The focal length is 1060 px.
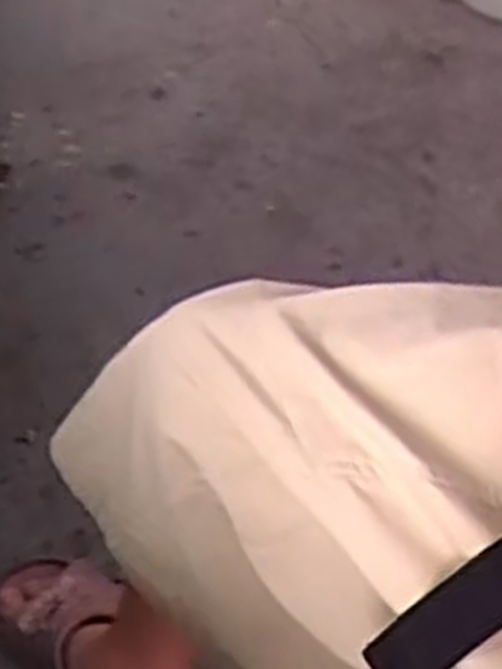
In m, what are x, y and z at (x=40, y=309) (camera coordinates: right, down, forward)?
(-0.229, -0.029, 1.173)

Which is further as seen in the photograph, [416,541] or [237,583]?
[237,583]

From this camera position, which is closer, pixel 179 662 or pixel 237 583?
pixel 237 583

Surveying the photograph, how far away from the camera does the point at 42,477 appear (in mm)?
1082

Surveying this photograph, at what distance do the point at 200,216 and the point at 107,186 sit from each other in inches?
6.27

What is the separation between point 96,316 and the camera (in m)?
1.157

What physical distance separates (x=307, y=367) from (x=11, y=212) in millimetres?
799

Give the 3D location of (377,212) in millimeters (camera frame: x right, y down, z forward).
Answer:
(148, -143, 1227)

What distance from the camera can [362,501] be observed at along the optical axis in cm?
53.2

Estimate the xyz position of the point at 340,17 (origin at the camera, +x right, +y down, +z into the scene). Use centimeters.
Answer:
(11.7, -41.8, 136.1)

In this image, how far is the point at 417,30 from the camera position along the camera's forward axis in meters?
1.372

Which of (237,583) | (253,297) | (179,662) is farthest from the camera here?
(179,662)

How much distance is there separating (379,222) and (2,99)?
0.522m

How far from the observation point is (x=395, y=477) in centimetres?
52.3

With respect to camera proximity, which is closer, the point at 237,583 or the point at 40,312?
the point at 237,583

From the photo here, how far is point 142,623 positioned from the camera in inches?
33.85

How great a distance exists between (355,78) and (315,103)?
0.068 m

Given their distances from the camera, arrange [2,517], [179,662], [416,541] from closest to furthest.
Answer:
[416,541], [179,662], [2,517]

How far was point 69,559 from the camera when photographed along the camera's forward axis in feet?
3.252

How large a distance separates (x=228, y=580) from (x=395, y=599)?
184 millimetres

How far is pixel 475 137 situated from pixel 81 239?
1.618 ft

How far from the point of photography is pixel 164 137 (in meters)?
1.351

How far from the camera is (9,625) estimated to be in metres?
0.928
